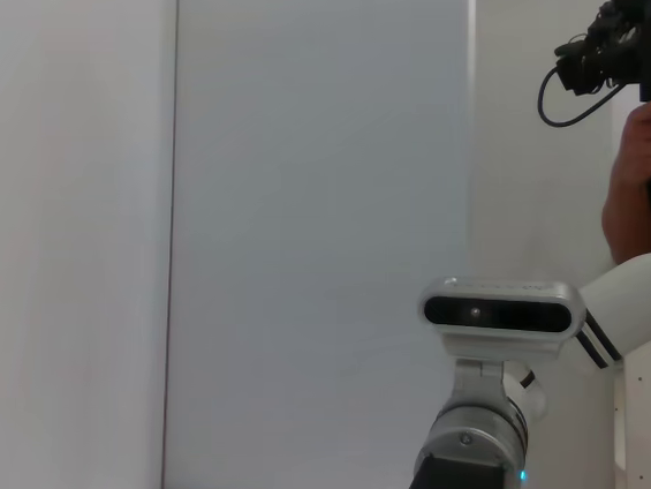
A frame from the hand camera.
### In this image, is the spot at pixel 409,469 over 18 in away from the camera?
Yes

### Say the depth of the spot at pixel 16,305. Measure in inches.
24.3 in

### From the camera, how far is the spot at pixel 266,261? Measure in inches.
34.8 in

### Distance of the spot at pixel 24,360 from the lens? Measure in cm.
62.9 cm

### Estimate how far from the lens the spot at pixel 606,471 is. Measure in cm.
149.1 cm

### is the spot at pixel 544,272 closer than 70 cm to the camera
No

